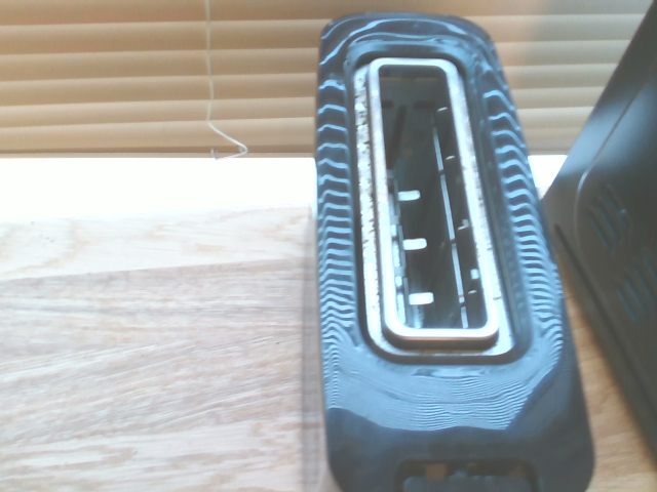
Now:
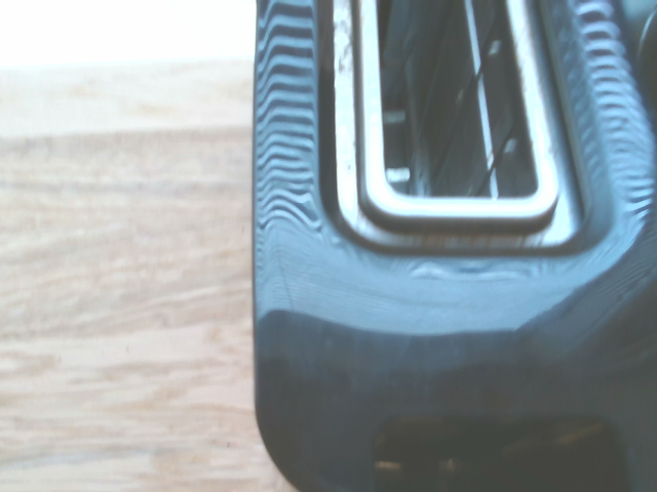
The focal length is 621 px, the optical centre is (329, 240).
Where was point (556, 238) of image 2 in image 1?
[500, 351]
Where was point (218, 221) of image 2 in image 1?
[258, 337]
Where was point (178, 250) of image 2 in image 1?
[227, 361]
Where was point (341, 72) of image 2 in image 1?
[365, 247]
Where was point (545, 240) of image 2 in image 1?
[493, 352]
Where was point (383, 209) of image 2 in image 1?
[396, 334]
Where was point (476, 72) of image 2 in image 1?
[451, 238]
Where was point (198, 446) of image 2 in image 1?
out of view
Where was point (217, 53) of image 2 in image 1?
[255, 205]
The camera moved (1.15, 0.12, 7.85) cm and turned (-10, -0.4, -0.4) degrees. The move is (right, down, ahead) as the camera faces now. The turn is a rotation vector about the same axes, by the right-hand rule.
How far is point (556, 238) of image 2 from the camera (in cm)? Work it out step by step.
In image 1: (500, 351)
Lens distortion: small
With the camera's turn undone = (500, 351) rotated by (10, 0.4, 0.4) degrees = (502, 243)
Parallax in x = 502 - 556 = -54 px
Pixels from centre = 502 - 329 = 173 px
Depth = (focal length · move right - pixels from centre · move ahead) / parallax = (621 · 1.15 - 173 · 7.85) / (-54) = (714.15 - 1358.05) / (-54) = -643.9 / (-54) = 11.9 cm
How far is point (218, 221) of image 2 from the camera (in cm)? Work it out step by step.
In image 1: (258, 337)
Lens distortion: small
With the camera's turn undone = (258, 337) rotated by (10, 0.4, 0.4) degrees = (263, 227)
Parallax in x = 263 - 218 = 45 px
Pixels from centre = 263 - 329 = -66 px
Depth = (focal length · move right - pixels from centre · move ahead) / parallax = (621 · 1.15 - (-66) · 7.85) / 45 = (714.15 - (-518.1)) / 45 = 1232.25 / 45 = 27.4 cm
